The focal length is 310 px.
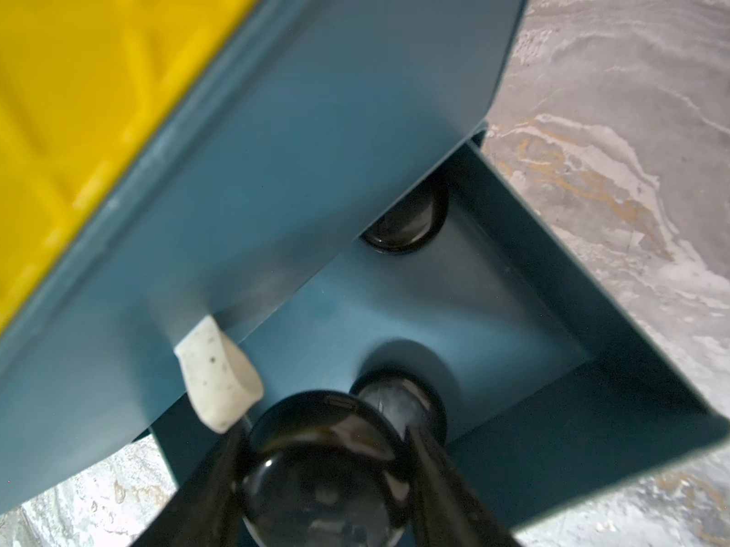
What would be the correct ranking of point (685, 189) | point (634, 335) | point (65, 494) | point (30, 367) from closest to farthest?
point (30, 367)
point (634, 335)
point (685, 189)
point (65, 494)

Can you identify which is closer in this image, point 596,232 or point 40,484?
point 40,484

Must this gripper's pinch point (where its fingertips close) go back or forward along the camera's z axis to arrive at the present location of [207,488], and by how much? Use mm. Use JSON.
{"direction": "back", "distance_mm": 29}

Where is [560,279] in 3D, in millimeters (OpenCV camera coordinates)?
(71, 2, 124)

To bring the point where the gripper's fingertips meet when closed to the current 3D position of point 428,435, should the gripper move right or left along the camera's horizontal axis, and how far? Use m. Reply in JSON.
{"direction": "right", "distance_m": 0.029}

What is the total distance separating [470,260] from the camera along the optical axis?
0.545 feet

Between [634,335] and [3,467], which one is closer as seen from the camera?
[3,467]

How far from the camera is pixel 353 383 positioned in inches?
6.49

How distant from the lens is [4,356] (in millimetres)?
35

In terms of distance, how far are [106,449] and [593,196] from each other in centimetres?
23.1

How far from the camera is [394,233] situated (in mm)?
155

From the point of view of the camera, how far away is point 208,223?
4.3 cm

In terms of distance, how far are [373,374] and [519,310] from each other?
77 mm

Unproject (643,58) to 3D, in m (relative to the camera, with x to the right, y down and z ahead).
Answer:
(0.125, -0.091, 0.156)

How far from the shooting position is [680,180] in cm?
15.2

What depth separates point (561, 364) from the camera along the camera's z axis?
157mm

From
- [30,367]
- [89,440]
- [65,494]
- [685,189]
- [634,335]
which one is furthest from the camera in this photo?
[65,494]

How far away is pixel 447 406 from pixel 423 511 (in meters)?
0.09

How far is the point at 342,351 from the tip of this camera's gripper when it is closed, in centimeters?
8.3

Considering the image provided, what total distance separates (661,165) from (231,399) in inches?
7.71

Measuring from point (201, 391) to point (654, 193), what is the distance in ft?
0.64

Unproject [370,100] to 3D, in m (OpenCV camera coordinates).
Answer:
(0.001, -0.024, 0.045)

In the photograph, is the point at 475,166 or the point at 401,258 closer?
the point at 475,166

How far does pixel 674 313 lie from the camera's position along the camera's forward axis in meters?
0.15

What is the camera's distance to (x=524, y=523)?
0.10m

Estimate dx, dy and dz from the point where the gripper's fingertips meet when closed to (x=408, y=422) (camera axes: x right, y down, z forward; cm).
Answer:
(3.1, 1.7, 5.5)
